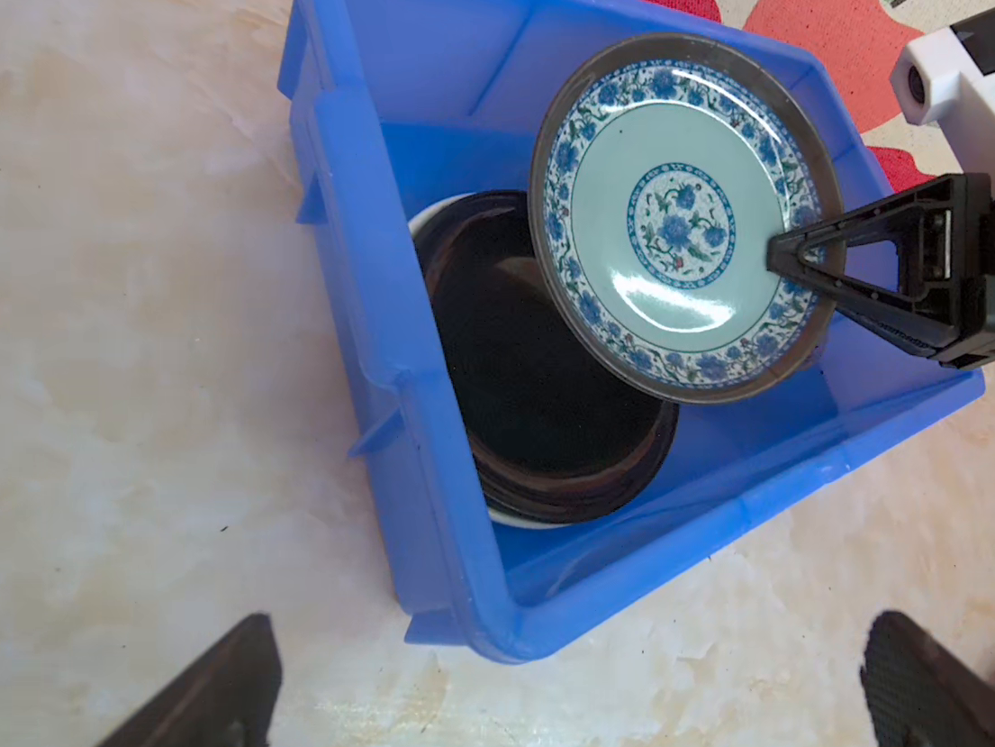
- Find the offset of the round blue-and-white floral plate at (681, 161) from the fingertip point, expressed in the gripper frame.
[A] 5.3 centimetres right / 1.3 centimetres up / 21.7 centimetres forward
[B] 5.3 centimetres left / 1.3 centimetres up / 21.7 centimetres forward
- [A]
- How much do the fingers need to go left or right to get in line with the blue plastic bin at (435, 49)?
[A] 6.2 centimetres left
[B] 6.2 centimetres right
- [A]
- Camera distance of the blue plastic bin?
[A] 28.2 centimetres
[B] 18.6 centimetres
- [A]
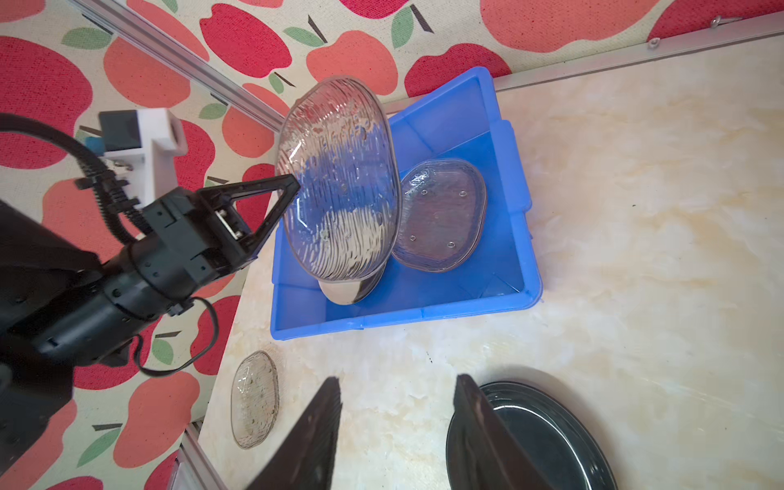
- Find the offset of the black plate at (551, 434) from the fingertip point, expressed in the gripper frame.
[A] 14.9 centimetres right / 18.8 centimetres down / 8.9 centimetres forward
[B] 14.9 centimetres right / 18.8 centimetres up / 8.9 centimetres forward
[C] 14.9 centimetres left / 18.8 centimetres down / 8.9 centimetres forward
[D] 14.9 centimetres left / 18.8 centimetres up / 8.9 centimetres forward
- [A]
- How much do the fingers need to go left or right to get in line with the blue plastic bin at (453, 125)?
[A] 8.1 centimetres right
[B] 8.1 centimetres left
- [A]
- Camera distance of the blue plastic bin?
[A] 19.3 centimetres
[B] 36.4 centimetres
- [B]
